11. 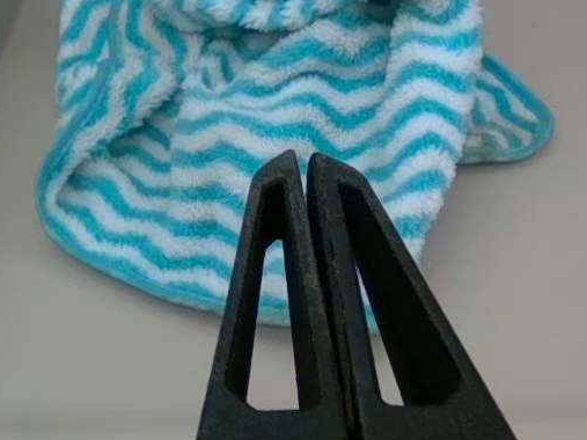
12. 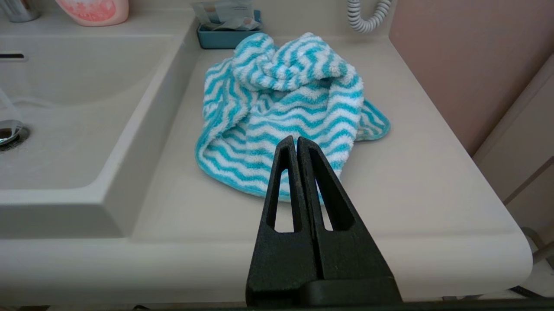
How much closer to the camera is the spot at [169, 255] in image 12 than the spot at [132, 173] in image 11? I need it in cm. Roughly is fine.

8 cm

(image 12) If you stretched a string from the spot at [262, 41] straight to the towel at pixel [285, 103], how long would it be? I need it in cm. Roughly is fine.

9 cm

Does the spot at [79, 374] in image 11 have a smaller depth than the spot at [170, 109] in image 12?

yes

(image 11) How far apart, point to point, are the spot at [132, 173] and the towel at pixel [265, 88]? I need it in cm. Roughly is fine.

7 cm

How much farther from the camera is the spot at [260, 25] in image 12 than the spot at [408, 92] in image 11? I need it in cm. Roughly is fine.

17 cm

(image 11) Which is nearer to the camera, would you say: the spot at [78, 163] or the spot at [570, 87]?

the spot at [78, 163]

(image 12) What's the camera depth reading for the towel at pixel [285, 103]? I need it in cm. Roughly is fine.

33 cm

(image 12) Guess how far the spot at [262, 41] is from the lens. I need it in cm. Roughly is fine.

34 cm

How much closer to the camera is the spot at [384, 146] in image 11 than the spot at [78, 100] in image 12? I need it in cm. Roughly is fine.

16 cm

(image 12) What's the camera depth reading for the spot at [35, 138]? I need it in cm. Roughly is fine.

43 cm

